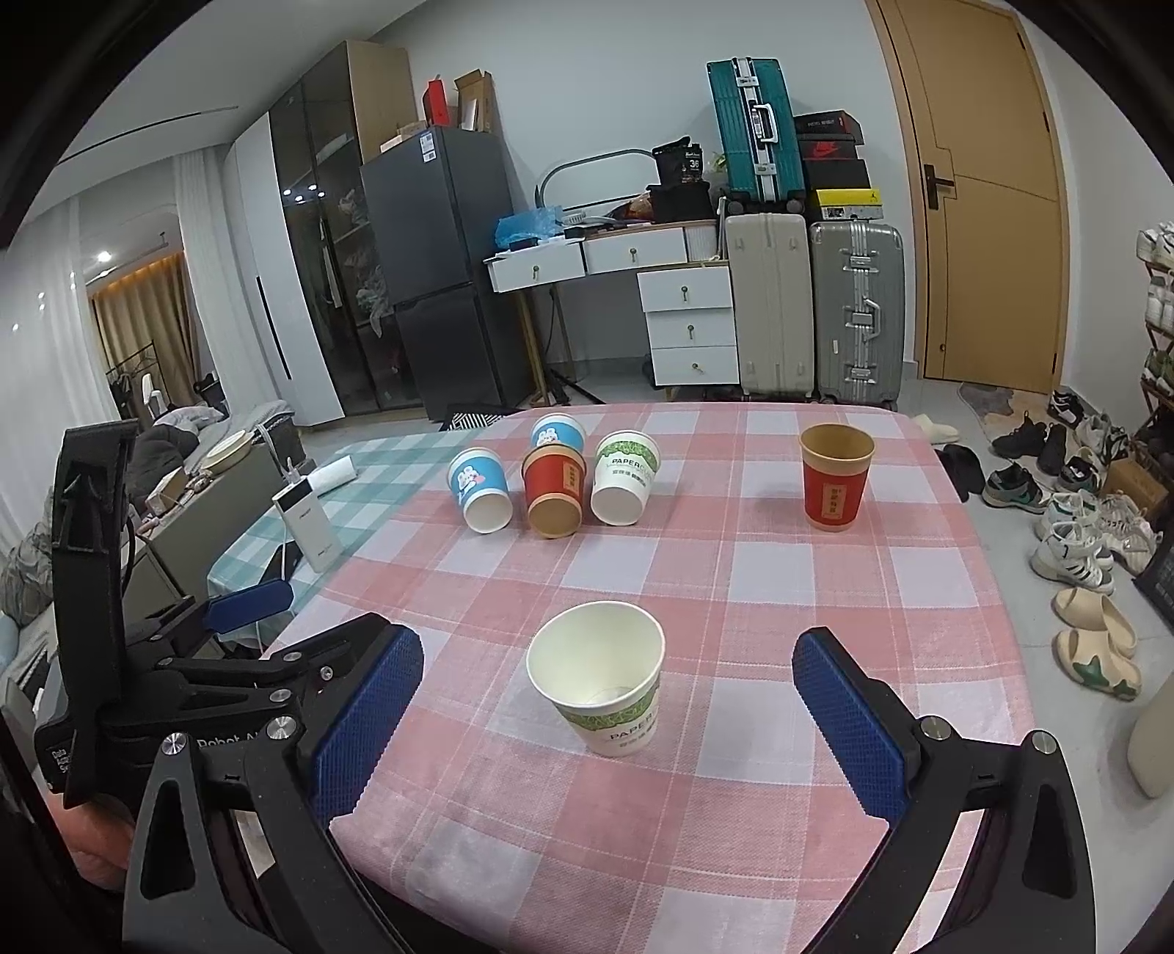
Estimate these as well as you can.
range to the red cup seen at [552, 468] (centimeters) = 46.7
the red cup seen at [552, 468] real width (centimeters) = 6.2
distance from the black phone seen at [279, 568] to the red cup seen at [552, 468] (centimeters) = 60.0
depth reading for the pink checked cloth (centimeters) = 20.1
the red cup seen at [552, 468] tip-to-tip length (centimeters) = 10.4
distance from camera to the black phone (centimeters) = 66.4
